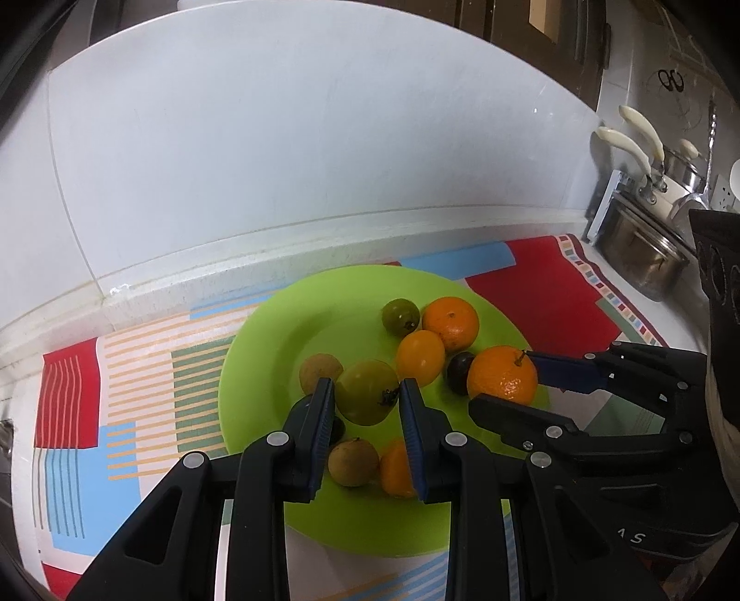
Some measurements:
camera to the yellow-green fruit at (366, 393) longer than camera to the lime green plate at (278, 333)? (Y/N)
N
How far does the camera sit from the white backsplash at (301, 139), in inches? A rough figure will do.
7in
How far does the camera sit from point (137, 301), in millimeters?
174mm
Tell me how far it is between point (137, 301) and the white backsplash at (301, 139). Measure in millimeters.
179mm
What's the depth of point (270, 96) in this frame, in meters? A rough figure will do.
0.14m
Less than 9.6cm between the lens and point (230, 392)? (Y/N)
N
